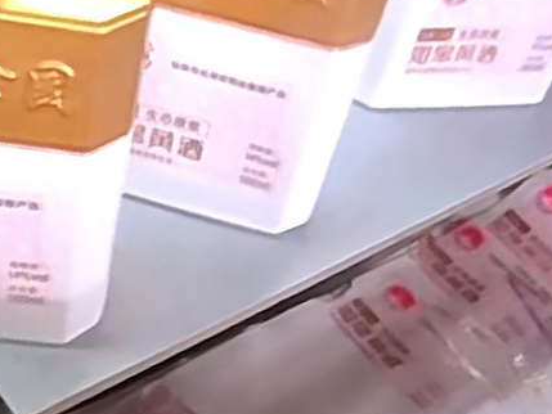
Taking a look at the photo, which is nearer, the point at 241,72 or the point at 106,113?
the point at 106,113

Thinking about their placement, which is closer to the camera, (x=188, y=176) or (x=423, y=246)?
(x=188, y=176)

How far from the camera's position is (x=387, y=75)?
1.466ft

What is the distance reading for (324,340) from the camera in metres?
0.510

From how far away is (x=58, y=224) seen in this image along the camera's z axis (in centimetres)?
27.7

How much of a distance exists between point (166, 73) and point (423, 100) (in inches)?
6.61

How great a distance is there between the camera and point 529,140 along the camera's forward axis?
50.9 centimetres

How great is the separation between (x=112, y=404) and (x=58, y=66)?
0.251m

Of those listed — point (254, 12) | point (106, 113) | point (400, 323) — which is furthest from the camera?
point (400, 323)

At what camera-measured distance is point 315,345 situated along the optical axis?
0.504 metres

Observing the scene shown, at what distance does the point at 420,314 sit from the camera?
53.6 centimetres

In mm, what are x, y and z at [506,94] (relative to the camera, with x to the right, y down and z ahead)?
(110, -55, 483)

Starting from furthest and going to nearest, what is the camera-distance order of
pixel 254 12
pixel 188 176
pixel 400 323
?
1. pixel 400 323
2. pixel 188 176
3. pixel 254 12

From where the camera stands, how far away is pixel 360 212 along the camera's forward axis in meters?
0.481

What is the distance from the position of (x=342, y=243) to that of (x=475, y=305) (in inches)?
4.51

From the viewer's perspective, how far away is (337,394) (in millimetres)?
487

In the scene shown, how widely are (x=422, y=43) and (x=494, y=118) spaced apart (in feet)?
0.260

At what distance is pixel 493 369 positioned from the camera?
522 mm

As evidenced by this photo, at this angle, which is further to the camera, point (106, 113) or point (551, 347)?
point (551, 347)

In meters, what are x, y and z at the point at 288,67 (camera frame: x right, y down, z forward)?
(0.004, -0.048, 0.330)

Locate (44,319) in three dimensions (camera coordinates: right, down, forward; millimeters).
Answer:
(-76, 37, 306)

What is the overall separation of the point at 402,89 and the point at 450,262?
0.512 feet

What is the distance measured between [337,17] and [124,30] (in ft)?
0.322
